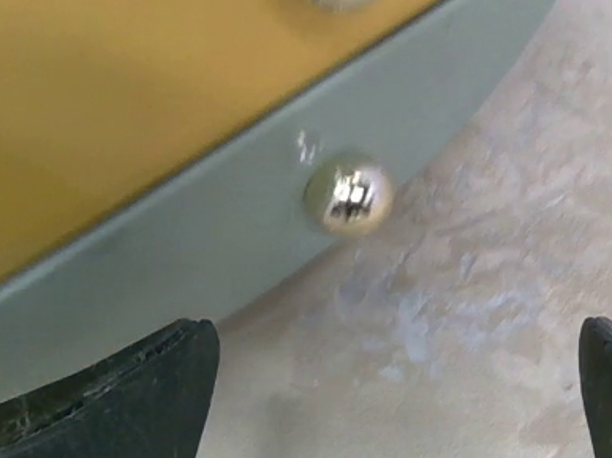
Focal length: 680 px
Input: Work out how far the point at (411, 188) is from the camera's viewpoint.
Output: 0.246 m.
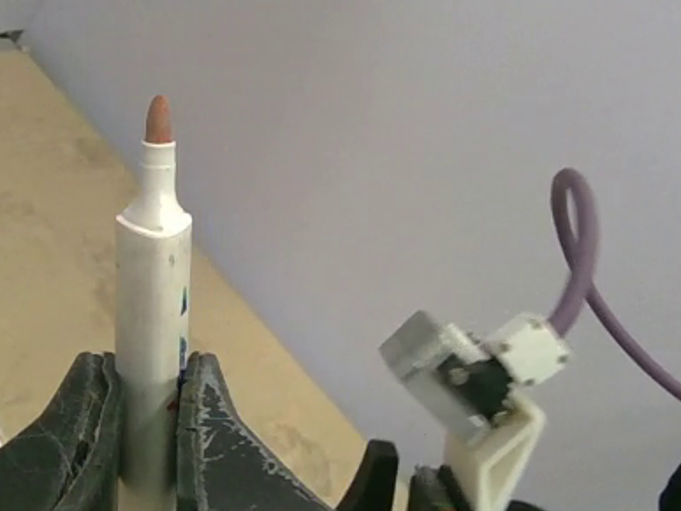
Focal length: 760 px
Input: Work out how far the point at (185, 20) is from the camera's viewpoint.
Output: 0.756 m.
